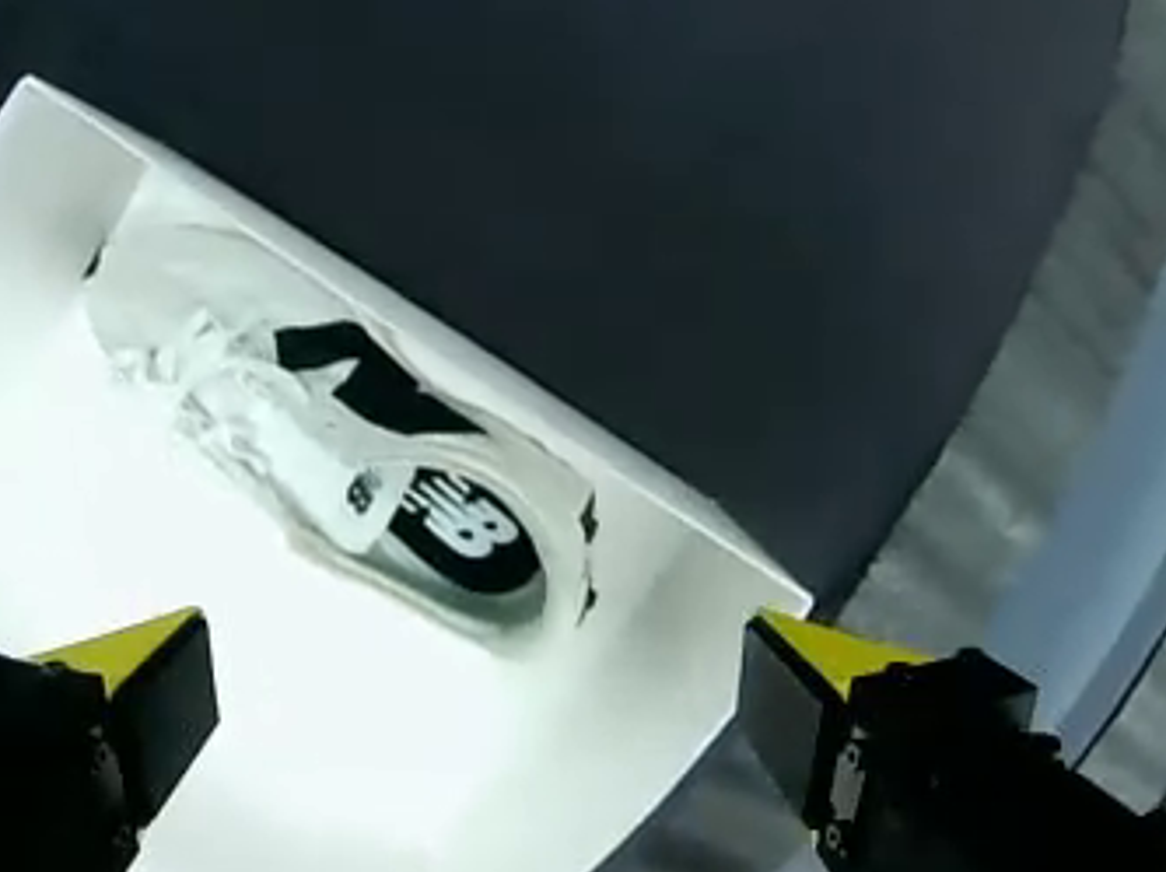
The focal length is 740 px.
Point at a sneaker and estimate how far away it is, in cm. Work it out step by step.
Position in the image: (397, 485)
Opposite edges: (281, 520), (398, 358)
Size in pixels = √((398 - 281)² + (520 - 358)²) = 200 px
True size ≈ 9.0 cm
Distance from the camera = focal length · true size / size in pixels = 740 · 9.0 / 200 = 33.3 cm
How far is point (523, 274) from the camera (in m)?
0.386
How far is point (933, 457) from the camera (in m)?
0.389
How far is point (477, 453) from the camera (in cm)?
31.6
